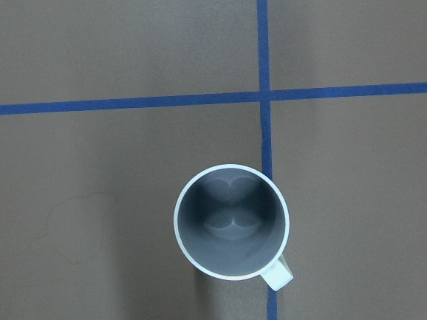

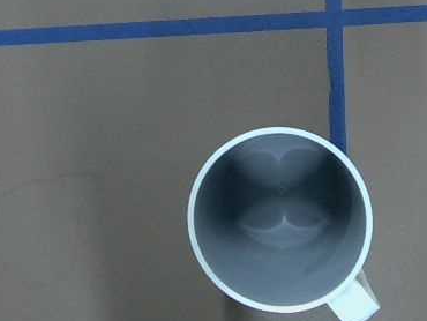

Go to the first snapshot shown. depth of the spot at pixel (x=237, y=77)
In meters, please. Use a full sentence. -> Measured from the camera, the spot at pixel (x=237, y=77) is 0.341 m away.
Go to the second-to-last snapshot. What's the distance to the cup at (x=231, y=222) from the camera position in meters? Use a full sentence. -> The cup at (x=231, y=222) has a depth from the camera of 0.341 m.
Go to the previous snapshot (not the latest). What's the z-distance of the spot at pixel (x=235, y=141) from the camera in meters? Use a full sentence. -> By my estimate, the spot at pixel (x=235, y=141) is 0.343 m from the camera.
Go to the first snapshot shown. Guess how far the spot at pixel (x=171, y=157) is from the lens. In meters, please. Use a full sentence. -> Along the camera's viewing axis, the spot at pixel (x=171, y=157) is 0.347 m out.
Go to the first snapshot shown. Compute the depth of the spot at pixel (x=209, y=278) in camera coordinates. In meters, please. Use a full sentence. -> The camera is separated from the spot at pixel (x=209, y=278) by 0.348 m.
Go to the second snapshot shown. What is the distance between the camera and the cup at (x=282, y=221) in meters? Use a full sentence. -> The camera sees the cup at (x=282, y=221) at a depth of 0.336 m.
